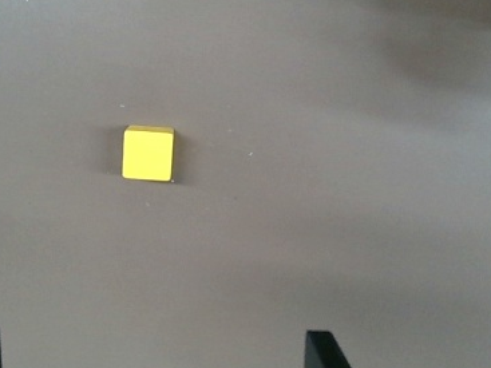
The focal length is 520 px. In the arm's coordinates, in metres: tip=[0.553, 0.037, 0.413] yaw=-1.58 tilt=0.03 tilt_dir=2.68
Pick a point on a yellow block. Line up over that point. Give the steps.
Yellow block: at (149, 145)
Where the gripper would land: (183, 155)
Offset right in the picture ≈ -0.033 m
Offset up in the picture ≈ 0.019 m
Picture right, in the arm's axes = (cos(yaw), sin(yaw)) = (cos(-1.58), sin(-1.58)) = (-0.009, -1.000)
Picture up, in the arm's axes = (-sin(yaw), cos(yaw)) = (1.000, -0.009)
Move = offset right × picture right + offset up × picture up = -0.033 × (-0.009, -1.000) + 0.019 × (1.000, -0.009) = (0.019, 0.033) m
New position = tip + move = (0.553, 0.037) + (0.019, 0.033) = (0.572, 0.070) m
Length of the move = √(0.019² + 0.033²) = 0.038 m
Lined up before moving (within 0.02 m)? 0.038 ≥ 0.02, so no
